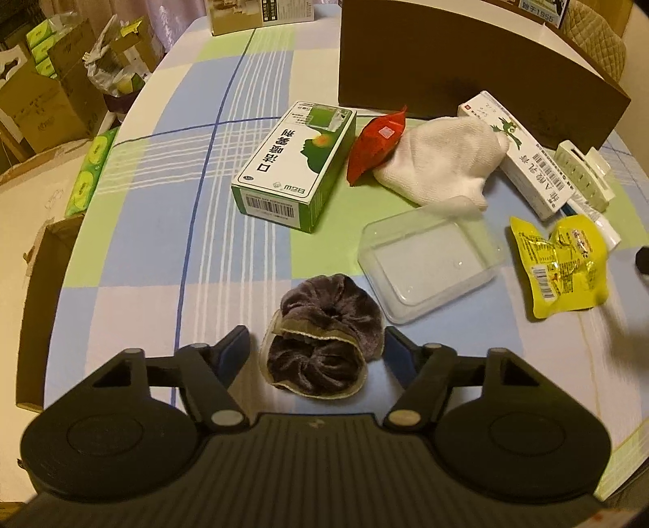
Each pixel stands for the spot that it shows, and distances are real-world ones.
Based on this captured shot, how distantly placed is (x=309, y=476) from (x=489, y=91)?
1.045 ft

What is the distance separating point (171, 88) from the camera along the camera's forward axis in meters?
0.311

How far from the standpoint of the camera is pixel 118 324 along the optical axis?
16.9cm

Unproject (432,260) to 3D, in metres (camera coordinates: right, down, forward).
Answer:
(0.077, 0.002, 0.191)

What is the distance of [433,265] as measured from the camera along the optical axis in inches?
7.45

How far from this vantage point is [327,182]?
0.203m

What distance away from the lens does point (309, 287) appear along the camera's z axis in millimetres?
150

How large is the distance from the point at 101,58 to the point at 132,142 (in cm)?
79.8

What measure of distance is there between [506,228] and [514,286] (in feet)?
0.166

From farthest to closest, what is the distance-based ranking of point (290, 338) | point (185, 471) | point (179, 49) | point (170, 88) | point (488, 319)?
point (179, 49) → point (170, 88) → point (488, 319) → point (290, 338) → point (185, 471)

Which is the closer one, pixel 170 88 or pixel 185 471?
pixel 185 471

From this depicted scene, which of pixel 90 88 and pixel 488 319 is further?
pixel 90 88

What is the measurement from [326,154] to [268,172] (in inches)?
1.66

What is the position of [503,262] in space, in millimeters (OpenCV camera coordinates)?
(136, 3, 191)

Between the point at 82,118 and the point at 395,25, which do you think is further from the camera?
the point at 82,118

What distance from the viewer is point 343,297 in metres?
0.148

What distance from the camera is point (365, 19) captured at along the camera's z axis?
18.9cm

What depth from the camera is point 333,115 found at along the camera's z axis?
0.224 metres

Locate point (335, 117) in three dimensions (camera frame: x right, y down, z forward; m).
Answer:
(0.015, -0.113, 0.224)

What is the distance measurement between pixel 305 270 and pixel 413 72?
0.205 meters

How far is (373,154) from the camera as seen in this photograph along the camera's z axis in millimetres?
199

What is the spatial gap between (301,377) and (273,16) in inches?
21.12

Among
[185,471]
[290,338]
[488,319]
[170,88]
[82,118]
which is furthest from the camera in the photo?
[82,118]
